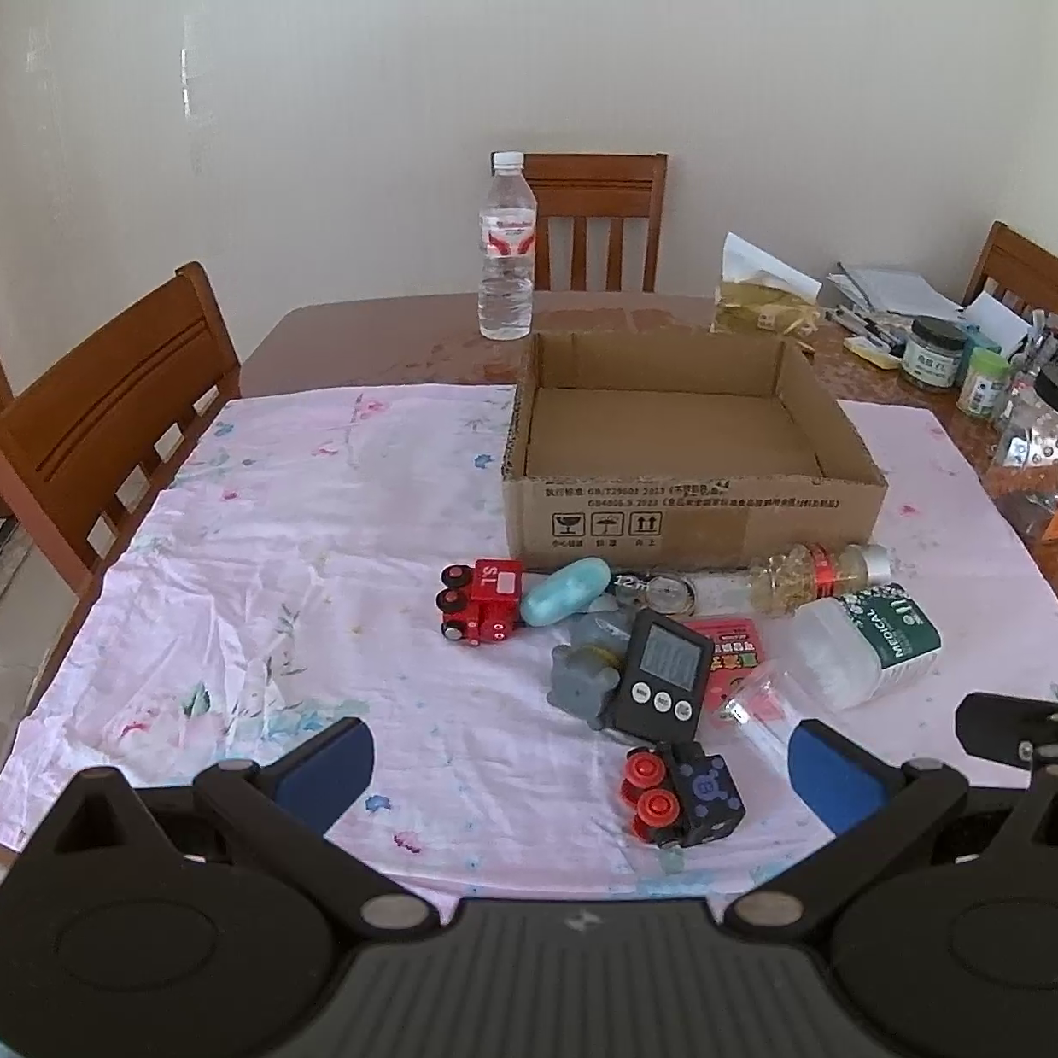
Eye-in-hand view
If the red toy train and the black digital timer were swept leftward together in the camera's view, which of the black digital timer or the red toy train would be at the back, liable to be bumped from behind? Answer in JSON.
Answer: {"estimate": "the black digital timer"}
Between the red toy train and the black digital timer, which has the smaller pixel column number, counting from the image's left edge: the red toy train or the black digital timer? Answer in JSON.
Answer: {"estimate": "the red toy train"}
